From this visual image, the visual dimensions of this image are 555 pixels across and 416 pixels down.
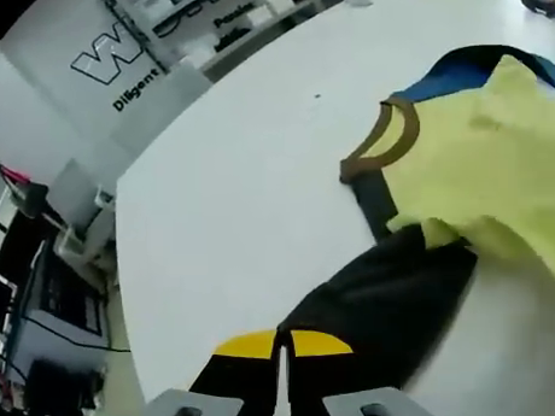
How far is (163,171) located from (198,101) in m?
0.381

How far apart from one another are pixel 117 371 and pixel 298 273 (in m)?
1.833

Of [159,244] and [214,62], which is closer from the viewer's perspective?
[159,244]

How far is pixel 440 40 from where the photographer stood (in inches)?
13.85

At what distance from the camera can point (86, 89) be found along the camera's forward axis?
1.659m

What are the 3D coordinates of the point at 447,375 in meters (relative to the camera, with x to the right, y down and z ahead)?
(0.119, 0.114, 0.119)

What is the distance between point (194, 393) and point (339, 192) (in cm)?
24.0

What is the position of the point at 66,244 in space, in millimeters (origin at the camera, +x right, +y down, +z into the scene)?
(-1616, 261, 1464)

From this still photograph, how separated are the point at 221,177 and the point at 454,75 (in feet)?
1.314

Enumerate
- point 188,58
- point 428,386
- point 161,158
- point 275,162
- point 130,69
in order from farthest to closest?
point 130,69
point 188,58
point 161,158
point 275,162
point 428,386

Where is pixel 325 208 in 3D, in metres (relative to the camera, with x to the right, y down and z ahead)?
(0.050, 0.000, 0.264)

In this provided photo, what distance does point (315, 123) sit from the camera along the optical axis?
1.198 ft

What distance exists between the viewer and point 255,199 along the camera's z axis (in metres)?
0.330

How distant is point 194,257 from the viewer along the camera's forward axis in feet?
1.060

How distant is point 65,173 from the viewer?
56.81 inches

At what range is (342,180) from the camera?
0.270 meters

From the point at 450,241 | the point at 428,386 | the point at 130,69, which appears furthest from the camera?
the point at 130,69

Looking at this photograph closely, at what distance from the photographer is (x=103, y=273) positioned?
1.894 metres

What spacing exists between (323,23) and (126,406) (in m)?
2.231

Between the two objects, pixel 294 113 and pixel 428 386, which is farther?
pixel 294 113

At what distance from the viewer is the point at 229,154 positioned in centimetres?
43.7

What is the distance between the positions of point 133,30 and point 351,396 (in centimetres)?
264.2
